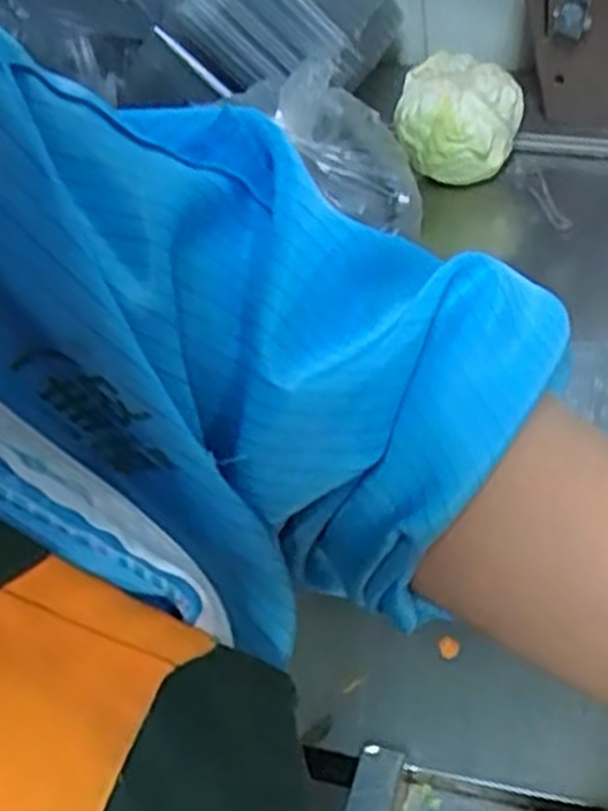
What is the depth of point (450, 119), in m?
0.821
